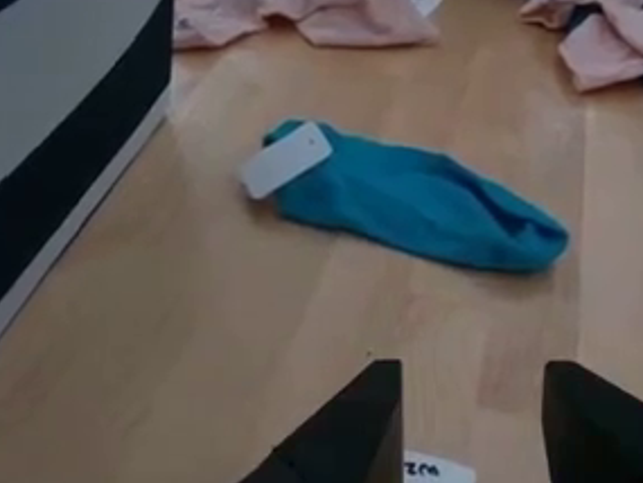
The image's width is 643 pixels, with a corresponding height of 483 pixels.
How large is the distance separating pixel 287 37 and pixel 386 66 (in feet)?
0.27

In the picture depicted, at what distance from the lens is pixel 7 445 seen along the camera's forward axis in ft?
0.96

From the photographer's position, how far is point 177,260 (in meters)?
0.38

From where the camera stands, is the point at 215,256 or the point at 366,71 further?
the point at 366,71

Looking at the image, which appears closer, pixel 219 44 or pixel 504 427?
pixel 504 427

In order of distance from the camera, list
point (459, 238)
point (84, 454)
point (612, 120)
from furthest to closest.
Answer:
1. point (612, 120)
2. point (459, 238)
3. point (84, 454)

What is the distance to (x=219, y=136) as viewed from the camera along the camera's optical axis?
1.514ft

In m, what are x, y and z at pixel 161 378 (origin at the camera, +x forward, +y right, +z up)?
(0.321, -0.067, -0.059)

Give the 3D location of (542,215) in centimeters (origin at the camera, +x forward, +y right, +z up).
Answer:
(38.1, 11.8, 1.4)

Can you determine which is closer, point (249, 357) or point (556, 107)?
point (249, 357)

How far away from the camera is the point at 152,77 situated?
1.388 ft

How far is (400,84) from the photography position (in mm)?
519

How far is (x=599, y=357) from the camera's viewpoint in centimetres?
33.1

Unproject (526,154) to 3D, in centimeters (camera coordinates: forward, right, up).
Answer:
(45.8, 13.2, 5.6)

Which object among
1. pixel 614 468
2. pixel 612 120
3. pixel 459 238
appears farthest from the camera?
pixel 612 120

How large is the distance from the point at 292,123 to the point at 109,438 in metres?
0.22

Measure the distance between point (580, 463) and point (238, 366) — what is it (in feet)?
0.82

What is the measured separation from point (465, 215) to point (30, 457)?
233 millimetres

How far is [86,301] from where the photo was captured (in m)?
0.35

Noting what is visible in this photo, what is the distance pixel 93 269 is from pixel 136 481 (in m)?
0.12

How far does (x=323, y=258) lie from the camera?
37.9cm

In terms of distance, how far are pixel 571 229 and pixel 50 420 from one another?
0.921 ft

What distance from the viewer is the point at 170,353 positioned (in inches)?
13.01
